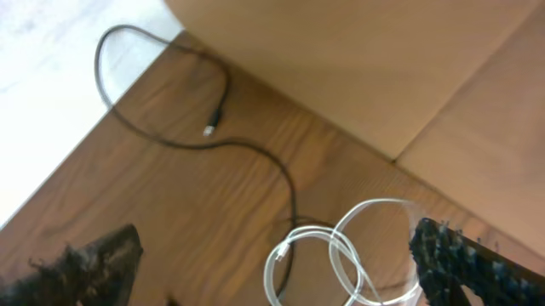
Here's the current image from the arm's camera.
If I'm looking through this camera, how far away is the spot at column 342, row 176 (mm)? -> 361
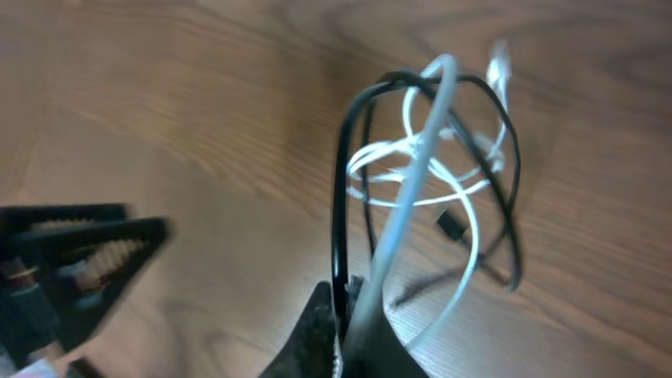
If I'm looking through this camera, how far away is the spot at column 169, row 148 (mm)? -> 541
